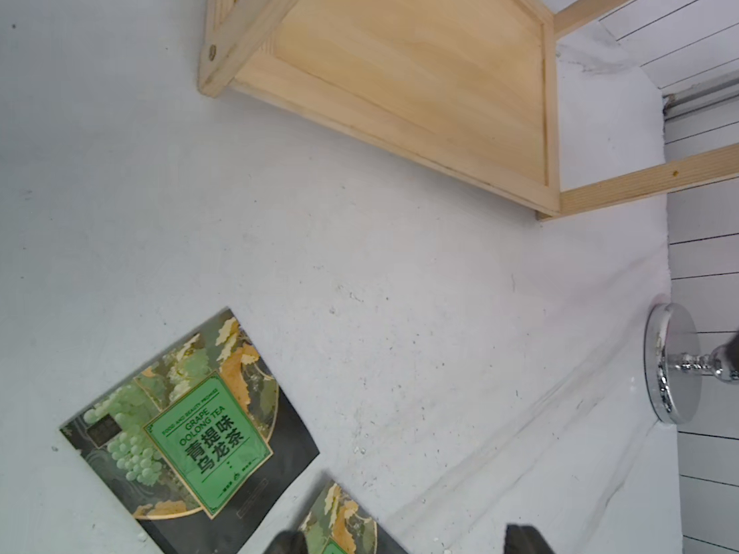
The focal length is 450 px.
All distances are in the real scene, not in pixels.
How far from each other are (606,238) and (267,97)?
0.431 metres

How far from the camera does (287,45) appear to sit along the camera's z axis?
0.765 ft

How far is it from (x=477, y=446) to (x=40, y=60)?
1.059ft

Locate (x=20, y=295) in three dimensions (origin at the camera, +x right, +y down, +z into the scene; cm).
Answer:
(-12.9, 0.7, 17.4)

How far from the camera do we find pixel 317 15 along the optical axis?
0.246m

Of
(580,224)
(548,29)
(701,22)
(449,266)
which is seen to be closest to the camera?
(449,266)

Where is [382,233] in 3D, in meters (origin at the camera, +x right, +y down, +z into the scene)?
(0.010, -0.026, 0.291)

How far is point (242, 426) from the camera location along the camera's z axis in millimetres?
219

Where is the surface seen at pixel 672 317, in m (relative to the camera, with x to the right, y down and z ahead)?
(0.394, 0.049, 0.565)

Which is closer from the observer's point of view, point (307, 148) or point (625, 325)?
point (307, 148)

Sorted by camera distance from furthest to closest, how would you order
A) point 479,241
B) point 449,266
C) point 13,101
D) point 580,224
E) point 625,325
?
point 625,325
point 580,224
point 479,241
point 449,266
point 13,101

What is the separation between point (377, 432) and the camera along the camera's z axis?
273 mm

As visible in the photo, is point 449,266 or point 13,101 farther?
point 449,266

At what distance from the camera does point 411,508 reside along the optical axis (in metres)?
0.284

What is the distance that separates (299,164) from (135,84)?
8.4 cm

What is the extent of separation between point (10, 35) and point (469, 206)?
277 mm

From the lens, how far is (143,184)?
0.205 m

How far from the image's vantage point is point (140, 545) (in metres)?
0.190

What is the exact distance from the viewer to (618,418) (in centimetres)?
48.7

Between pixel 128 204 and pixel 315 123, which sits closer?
pixel 128 204

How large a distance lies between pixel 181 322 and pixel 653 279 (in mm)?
602

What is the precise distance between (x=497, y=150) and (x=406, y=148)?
0.335 ft

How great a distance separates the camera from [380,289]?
0.285 m
